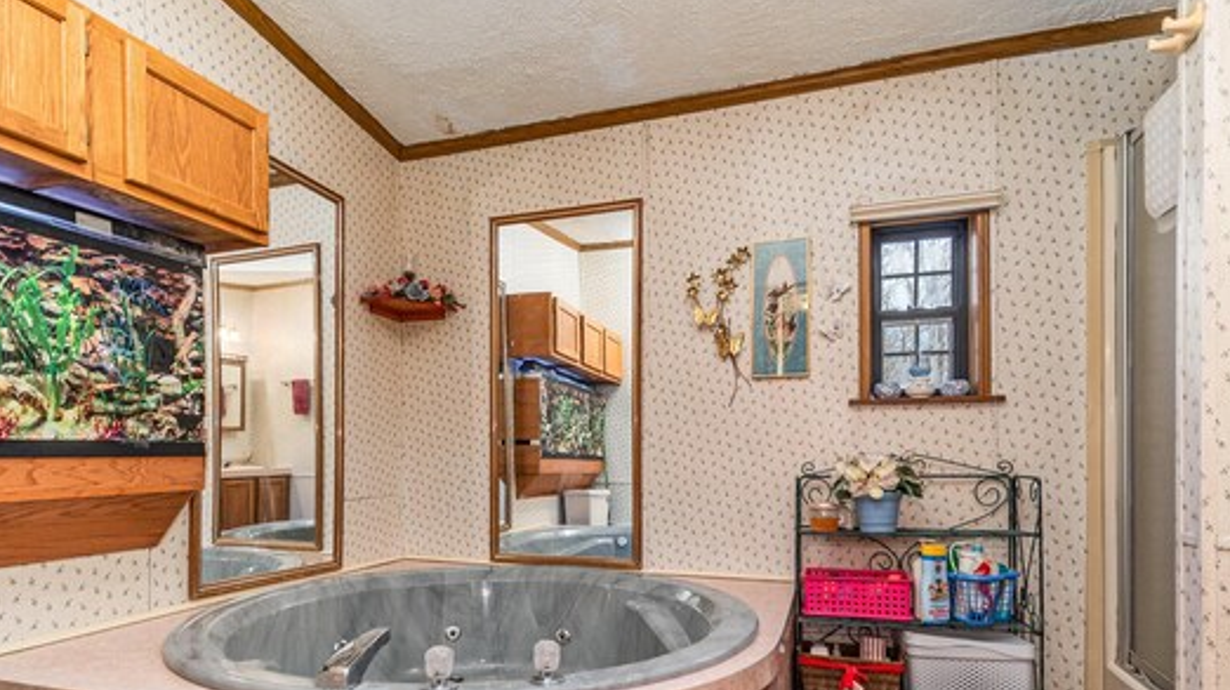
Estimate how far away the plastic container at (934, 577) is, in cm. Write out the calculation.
Endpoints: (930, 540), (934, 624)
Actual size ≈ 29.8 cm
Size in the image = sqrt((934 - 930)^2 + (624 - 540)^2) = 84 px
Focal length ≈ 730 px
Distance = focal length * actual size / size in the image = 730 * 29.8 / 84 = 259.0 cm
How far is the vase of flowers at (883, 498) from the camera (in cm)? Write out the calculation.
Endpoints: (832, 491), (924, 491)
Actual size ≈ 33.3 cm
Size in the image = 924 - 832 = 92 px
Distance = focal length * actual size / size in the image = 730 * 33.3 / 92 = 264.2 cm
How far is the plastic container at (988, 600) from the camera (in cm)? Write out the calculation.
Endpoints: (951, 595), (1017, 595)
Actual size ≈ 22.8 cm
Size in the image = 1017 - 951 = 66 px
Distance = focal length * actual size / size in the image = 730 * 22.8 / 66 = 252.2 cm
